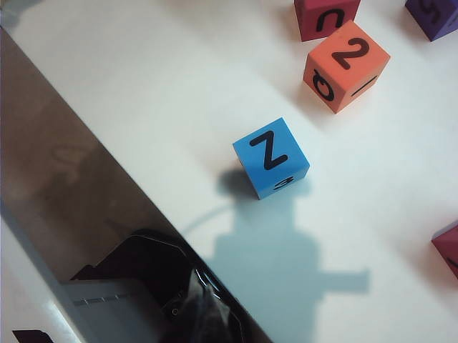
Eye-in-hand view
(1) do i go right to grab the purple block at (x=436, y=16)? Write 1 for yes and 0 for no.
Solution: 1
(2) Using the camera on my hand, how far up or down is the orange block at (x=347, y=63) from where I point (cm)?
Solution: up: 1.2 cm
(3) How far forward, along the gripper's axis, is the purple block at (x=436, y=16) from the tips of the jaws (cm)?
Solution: about 28.3 cm
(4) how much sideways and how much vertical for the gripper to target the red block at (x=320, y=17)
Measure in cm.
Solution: right: 8.7 cm and up: 4.3 cm
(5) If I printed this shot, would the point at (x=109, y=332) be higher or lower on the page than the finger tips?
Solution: lower
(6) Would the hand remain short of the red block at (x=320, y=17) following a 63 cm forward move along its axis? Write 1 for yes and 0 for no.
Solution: 0
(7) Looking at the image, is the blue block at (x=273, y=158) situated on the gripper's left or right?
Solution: right
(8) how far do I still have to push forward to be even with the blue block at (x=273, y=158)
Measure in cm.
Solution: about 18.0 cm
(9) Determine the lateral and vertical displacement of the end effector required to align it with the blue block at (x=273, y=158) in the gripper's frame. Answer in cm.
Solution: right: 3.9 cm and down: 5.5 cm
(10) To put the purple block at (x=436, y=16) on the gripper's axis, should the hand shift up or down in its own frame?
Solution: up
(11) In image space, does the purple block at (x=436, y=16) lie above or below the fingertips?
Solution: above
